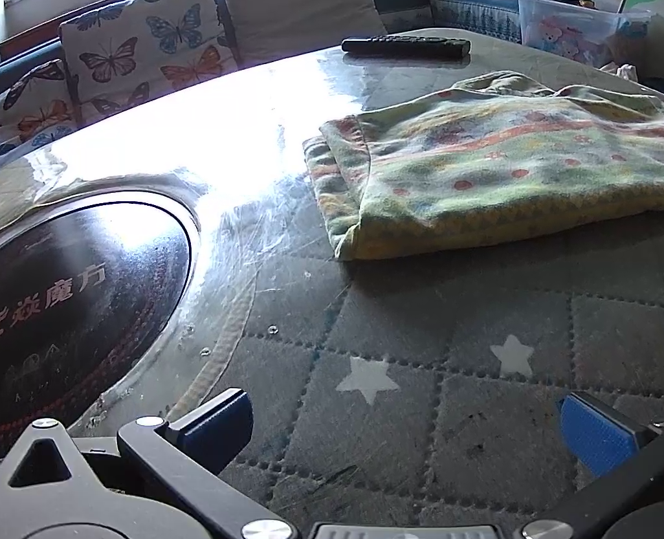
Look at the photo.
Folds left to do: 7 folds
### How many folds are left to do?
There are 7 folds left to do.

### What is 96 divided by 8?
It is 12.

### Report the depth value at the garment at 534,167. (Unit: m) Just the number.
0.253

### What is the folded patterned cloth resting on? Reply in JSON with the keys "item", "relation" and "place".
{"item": "folded patterned cloth", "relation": "on", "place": "table"}

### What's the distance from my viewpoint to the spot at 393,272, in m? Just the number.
0.235

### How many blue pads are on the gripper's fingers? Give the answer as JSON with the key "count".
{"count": 2}

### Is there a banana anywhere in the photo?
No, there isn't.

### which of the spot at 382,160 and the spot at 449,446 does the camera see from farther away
spot at 382,160

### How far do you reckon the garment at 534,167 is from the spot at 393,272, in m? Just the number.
0.105

